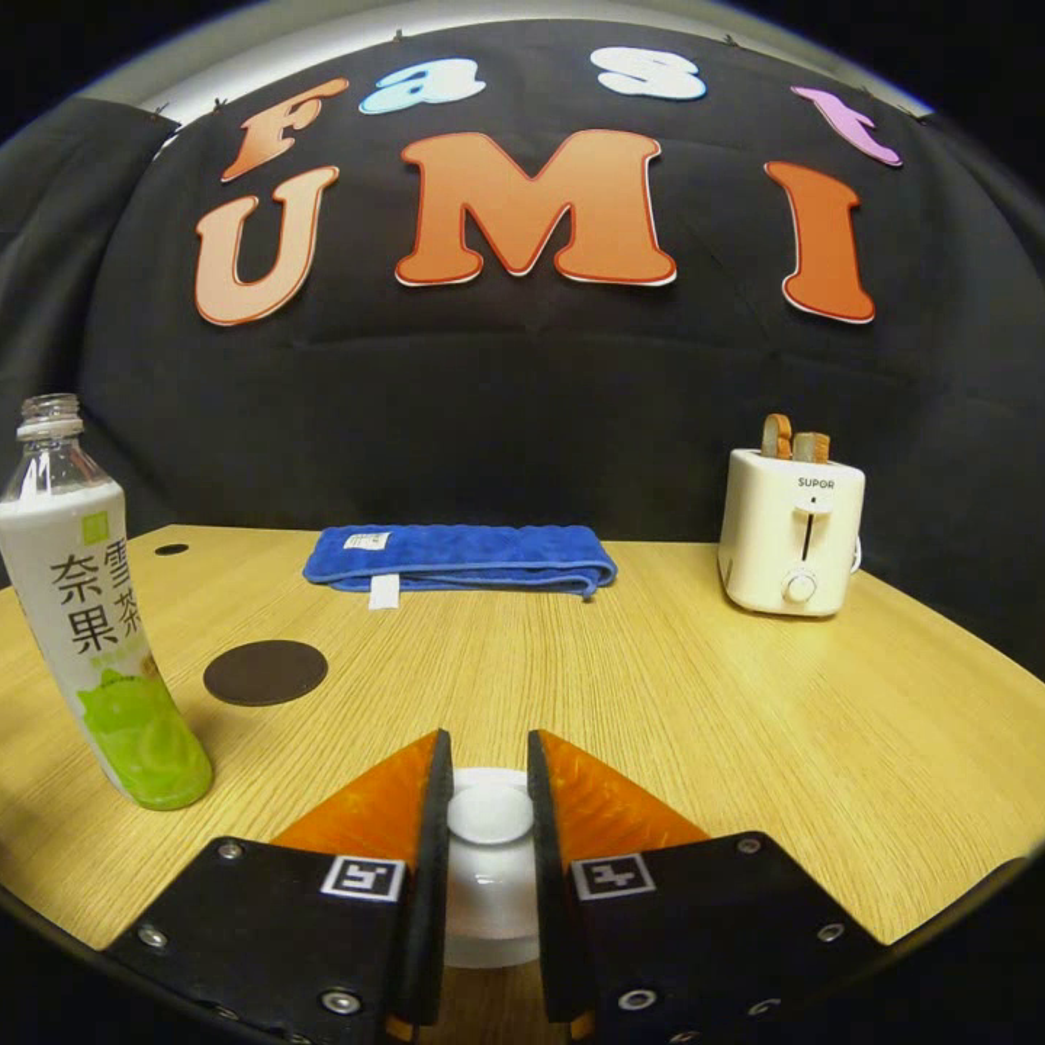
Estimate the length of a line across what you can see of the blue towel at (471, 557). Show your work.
Physical span ~ 39.1 cm
Edge pixels: (314, 552), (613, 563)
Span in pixels = sqrt((613 - 314)**2 + (563 - 552)**2) = 299 px
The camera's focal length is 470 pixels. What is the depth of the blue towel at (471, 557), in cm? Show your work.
Depth = focal length * physical span / span in pixels = 470 * 39.1 / 299 = 61.5 cm
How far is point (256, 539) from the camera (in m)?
0.75
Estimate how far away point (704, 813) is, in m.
0.18
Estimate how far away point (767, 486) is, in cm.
40.2
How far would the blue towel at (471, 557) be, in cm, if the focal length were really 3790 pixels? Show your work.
Depth = focal length * physical span / span in pixels = 3790 * 39.1 / 299 = 495.6 cm
